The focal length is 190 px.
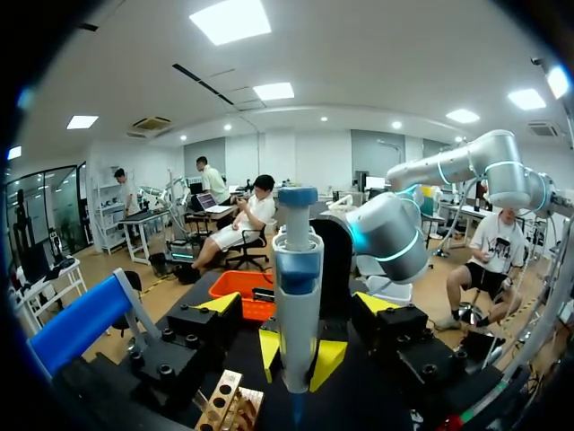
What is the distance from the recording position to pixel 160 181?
457.4 centimetres

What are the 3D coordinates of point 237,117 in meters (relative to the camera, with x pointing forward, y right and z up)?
(3.408, -1.226, 2.255)

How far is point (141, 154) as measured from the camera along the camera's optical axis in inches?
143.26

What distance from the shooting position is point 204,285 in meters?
0.683

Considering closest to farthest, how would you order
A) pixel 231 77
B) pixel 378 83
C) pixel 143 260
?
pixel 231 77, pixel 378 83, pixel 143 260

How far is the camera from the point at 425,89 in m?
1.845

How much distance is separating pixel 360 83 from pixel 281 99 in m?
1.465

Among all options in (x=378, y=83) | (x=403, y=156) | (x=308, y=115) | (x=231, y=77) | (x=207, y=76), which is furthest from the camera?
(x=403, y=156)

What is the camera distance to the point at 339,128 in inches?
186.24

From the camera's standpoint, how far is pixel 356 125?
4251 mm

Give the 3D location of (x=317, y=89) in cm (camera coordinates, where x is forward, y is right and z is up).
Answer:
(252.0, 36.2, 220.3)

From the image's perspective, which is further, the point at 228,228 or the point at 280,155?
the point at 280,155

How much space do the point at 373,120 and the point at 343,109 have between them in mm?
1098

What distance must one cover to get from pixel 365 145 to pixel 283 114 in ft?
8.466

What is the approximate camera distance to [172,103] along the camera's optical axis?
2214 mm

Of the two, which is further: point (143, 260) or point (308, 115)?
point (308, 115)

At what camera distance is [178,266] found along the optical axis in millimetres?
2282

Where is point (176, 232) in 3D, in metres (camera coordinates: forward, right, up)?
(2.571, -1.874, -0.117)

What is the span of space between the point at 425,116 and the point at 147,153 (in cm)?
705.6

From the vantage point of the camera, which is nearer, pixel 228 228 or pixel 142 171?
pixel 228 228

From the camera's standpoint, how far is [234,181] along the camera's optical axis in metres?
5.388

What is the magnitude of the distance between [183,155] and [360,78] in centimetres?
595.3

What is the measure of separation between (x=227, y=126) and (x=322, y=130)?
254.5 cm
